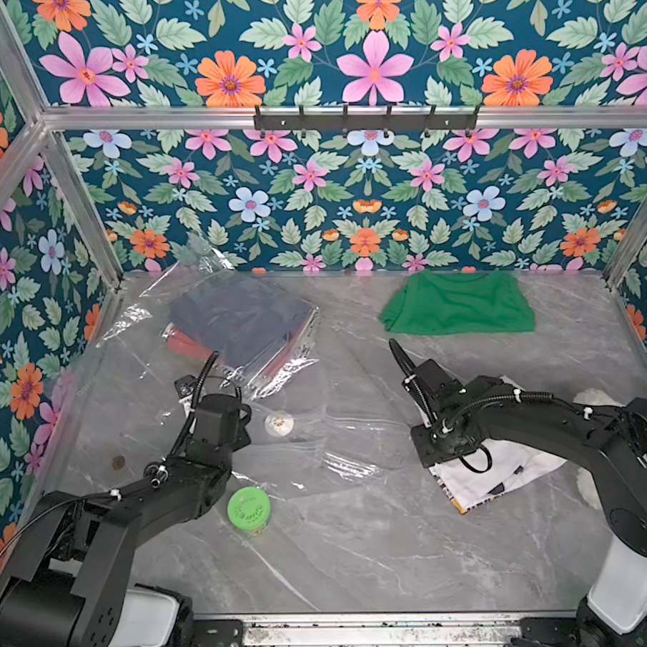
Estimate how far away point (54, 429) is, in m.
1.033
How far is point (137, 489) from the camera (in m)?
0.562
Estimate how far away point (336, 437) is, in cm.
97.1
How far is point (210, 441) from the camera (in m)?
0.719
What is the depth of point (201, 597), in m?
0.801
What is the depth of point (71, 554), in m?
0.487
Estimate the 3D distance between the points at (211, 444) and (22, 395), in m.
0.454
